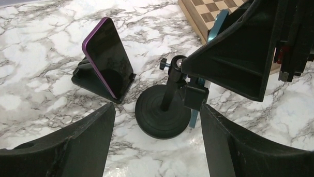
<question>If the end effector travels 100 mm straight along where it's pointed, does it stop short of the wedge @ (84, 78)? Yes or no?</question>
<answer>Yes.</answer>
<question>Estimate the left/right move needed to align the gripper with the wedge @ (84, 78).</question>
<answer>Left: 159 mm.</answer>
